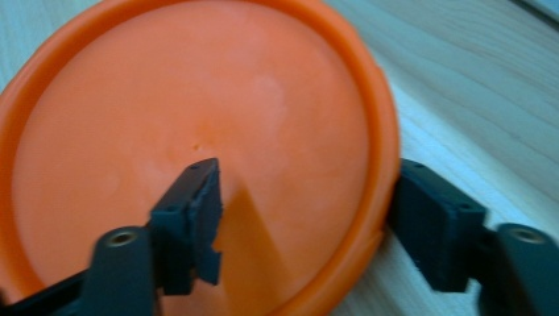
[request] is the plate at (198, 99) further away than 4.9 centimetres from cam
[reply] yes
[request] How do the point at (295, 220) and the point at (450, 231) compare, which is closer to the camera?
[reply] the point at (450, 231)
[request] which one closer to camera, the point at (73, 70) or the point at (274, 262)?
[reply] the point at (274, 262)
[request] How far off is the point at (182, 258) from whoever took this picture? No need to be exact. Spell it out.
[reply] six centimetres
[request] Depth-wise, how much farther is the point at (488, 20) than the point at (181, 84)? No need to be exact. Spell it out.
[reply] three centimetres
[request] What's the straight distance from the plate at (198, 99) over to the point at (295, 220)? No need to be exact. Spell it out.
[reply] six centimetres
